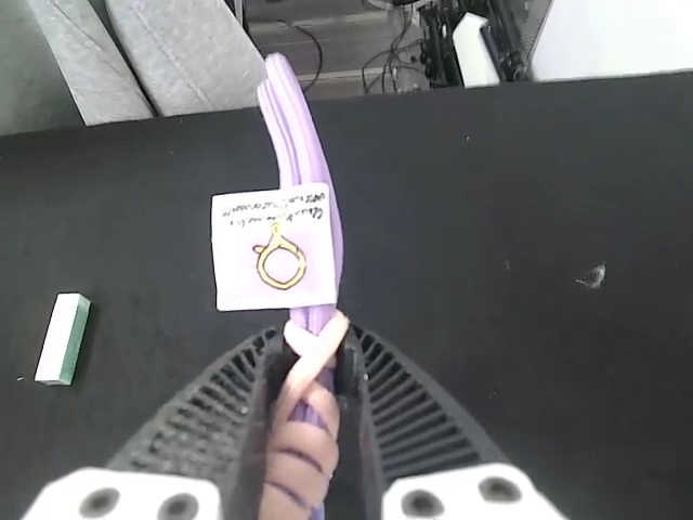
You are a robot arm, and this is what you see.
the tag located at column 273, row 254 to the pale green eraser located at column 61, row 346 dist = 268 mm
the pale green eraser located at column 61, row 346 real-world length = 62 mm
